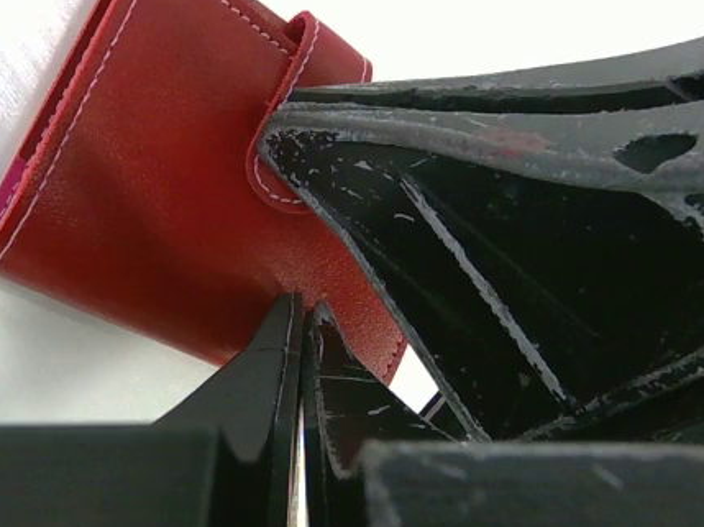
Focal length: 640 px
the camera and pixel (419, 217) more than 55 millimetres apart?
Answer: yes
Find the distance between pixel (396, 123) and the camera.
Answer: The camera is 114 millimetres from pixel (396, 123).
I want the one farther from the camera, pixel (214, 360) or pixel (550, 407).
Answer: Pixel (214, 360) is the more distant one.
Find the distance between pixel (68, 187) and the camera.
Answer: About 119 millimetres.
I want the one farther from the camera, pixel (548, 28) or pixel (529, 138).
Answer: Pixel (548, 28), by depth.
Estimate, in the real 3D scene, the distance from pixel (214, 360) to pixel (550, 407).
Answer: My estimate is 74 millimetres.
